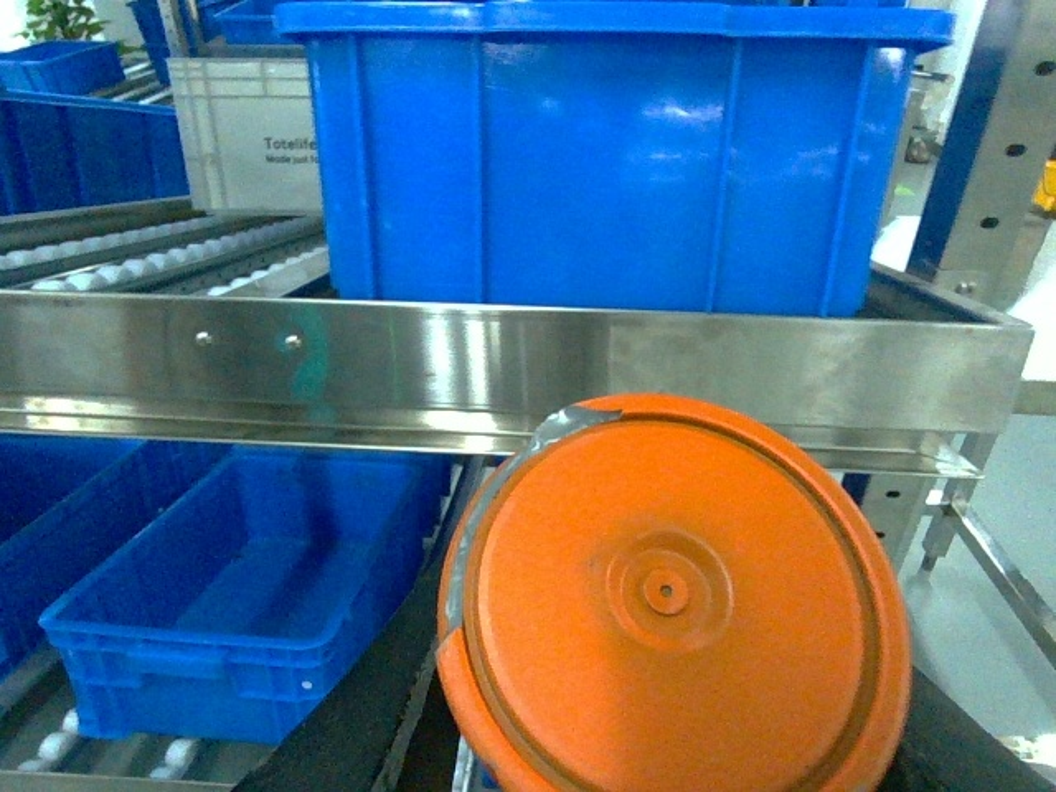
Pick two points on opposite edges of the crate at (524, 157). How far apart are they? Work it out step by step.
True span ≈ 31.5 cm
Edges: (320, 157), (891, 157)
Span in the image = 891 - 320 = 571 px
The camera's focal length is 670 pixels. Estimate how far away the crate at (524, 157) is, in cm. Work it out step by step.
Depth = focal length · true span / span in the image = 670 · 31.5 / 571 = 37.0 cm
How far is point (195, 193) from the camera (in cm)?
103.0
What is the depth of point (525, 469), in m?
0.07
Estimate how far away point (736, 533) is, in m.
0.07
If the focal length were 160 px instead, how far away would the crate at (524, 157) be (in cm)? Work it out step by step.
Depth = focal length · true span / span in the image = 160 · 31.5 / 571 = 8.8 cm
